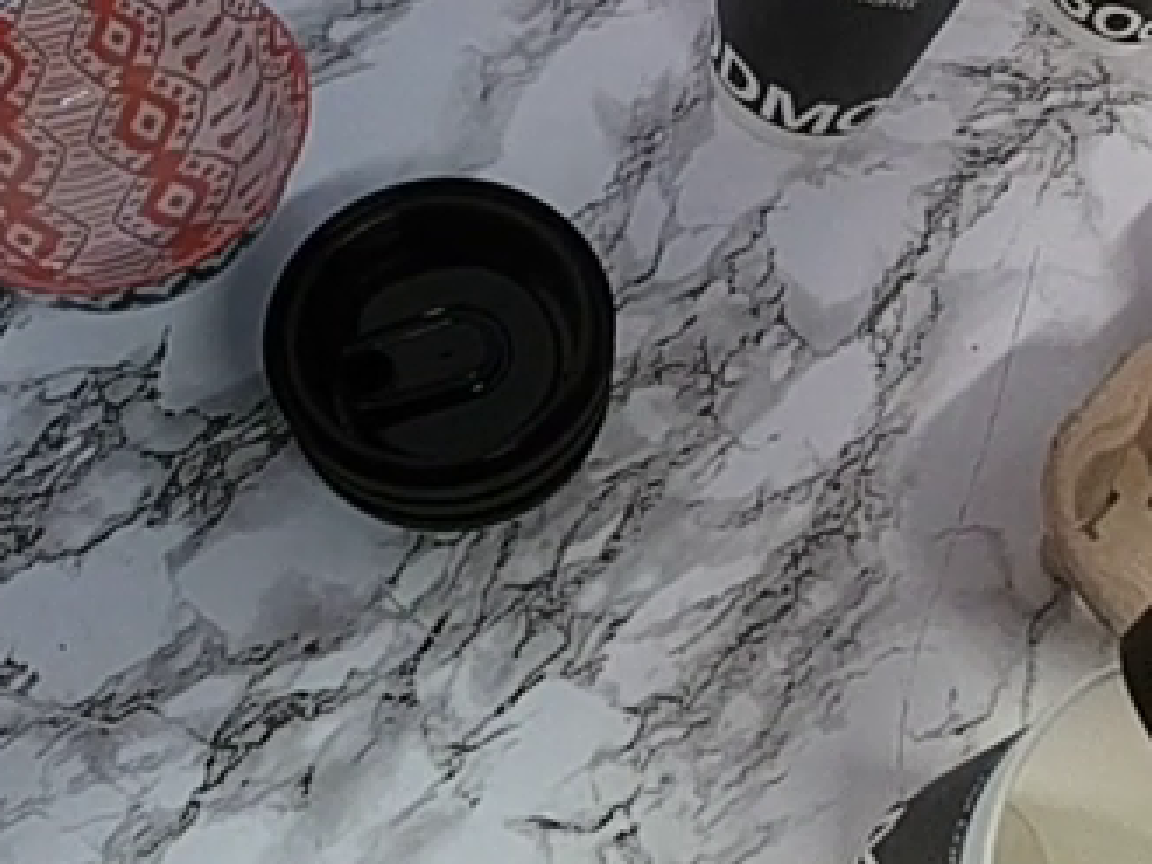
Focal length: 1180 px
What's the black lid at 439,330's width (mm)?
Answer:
About 88 millimetres.
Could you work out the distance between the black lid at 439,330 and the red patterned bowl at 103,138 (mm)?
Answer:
About 135 millimetres, straight-line.
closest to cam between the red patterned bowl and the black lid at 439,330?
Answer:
Closer: the black lid
